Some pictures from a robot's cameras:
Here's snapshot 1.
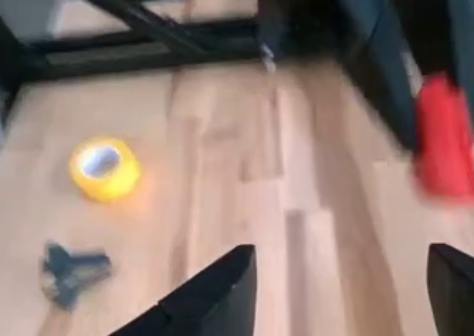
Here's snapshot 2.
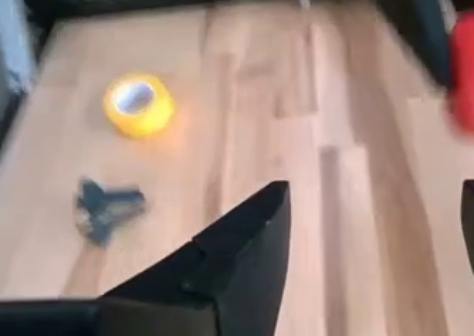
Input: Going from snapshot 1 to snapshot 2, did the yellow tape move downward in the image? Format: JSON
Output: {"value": "no"}
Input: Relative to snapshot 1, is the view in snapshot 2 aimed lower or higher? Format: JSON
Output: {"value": "lower"}
